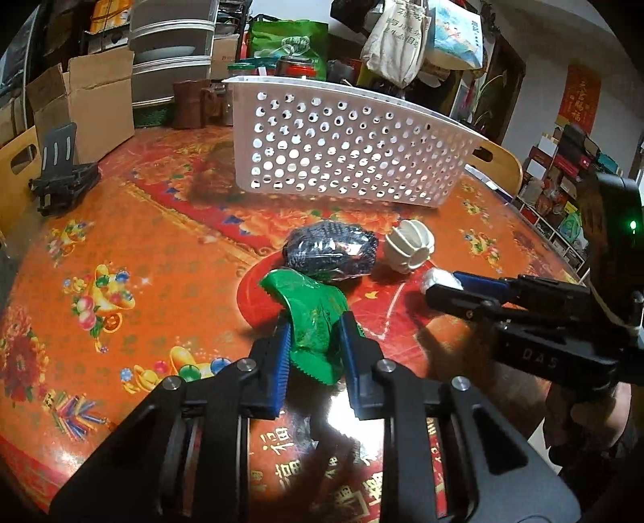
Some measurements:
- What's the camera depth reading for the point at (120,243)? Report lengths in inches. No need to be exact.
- around 8 inches
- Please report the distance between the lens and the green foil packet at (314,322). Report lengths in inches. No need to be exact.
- around 5 inches
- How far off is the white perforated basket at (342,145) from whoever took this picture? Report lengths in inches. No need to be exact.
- around 10 inches
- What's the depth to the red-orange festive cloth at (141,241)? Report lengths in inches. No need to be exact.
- around 8 inches
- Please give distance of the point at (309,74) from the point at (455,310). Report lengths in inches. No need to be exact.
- around 30 inches
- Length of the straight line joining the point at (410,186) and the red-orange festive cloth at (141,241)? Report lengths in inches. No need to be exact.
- around 13 inches
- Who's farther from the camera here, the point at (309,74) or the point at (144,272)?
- the point at (309,74)
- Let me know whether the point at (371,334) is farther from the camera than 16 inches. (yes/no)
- no
